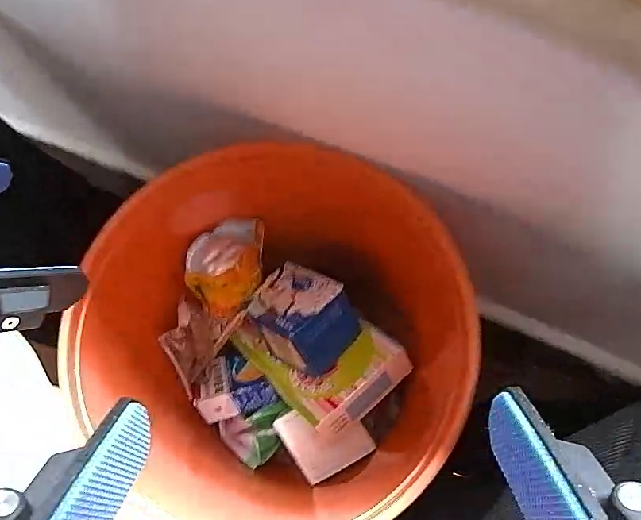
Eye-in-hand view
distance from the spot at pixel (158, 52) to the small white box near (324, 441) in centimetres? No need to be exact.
30 centimeters

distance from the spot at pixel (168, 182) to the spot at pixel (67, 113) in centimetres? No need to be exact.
19 centimeters

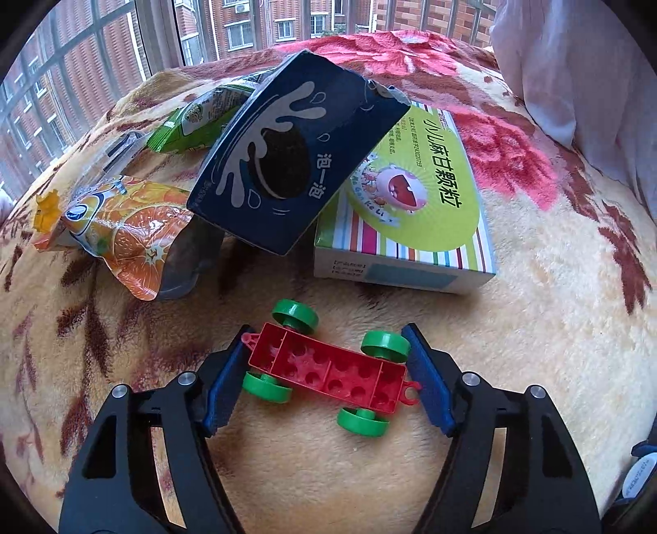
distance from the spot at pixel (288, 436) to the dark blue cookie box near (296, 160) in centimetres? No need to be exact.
11 centimeters

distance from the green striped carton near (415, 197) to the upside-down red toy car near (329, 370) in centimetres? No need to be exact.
9 centimeters

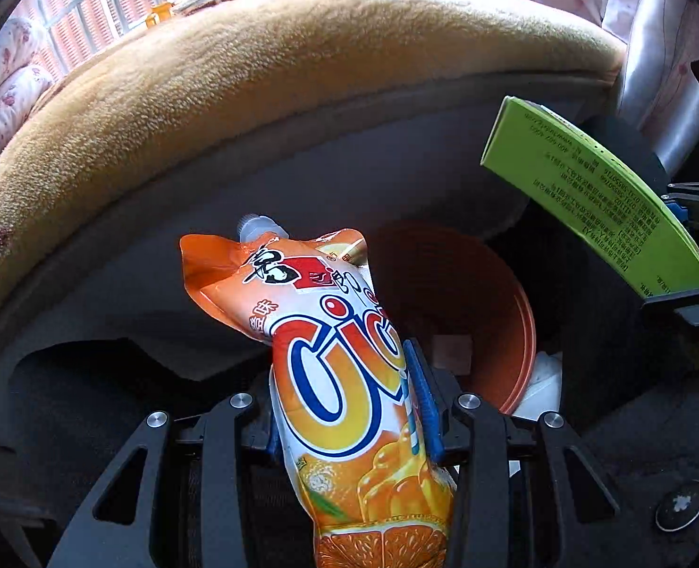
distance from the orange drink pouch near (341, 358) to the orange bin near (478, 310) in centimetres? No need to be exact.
33 centimeters

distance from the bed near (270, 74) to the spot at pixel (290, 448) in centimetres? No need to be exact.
14 centimeters

